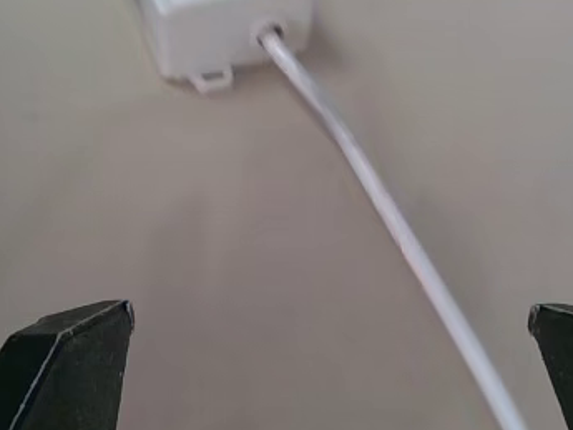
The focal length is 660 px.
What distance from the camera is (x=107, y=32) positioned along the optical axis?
260 millimetres

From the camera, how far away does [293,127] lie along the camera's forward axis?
0.247m

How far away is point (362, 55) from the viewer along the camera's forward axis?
0.275 m

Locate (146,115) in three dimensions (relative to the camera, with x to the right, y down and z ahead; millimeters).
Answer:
(-51, -36, 240)

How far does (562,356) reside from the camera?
92 mm

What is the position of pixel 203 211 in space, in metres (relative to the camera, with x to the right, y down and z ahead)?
(-0.028, -0.001, 0.220)

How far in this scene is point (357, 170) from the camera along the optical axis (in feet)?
0.786

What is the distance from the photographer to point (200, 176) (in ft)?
0.747

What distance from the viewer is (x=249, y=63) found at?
261 millimetres

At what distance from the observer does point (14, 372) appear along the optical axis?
6.8cm

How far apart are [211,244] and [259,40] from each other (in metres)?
0.081

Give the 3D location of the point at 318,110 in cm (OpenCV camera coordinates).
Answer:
(1.2, -4.0, 25.3)

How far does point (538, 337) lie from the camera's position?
0.104 m
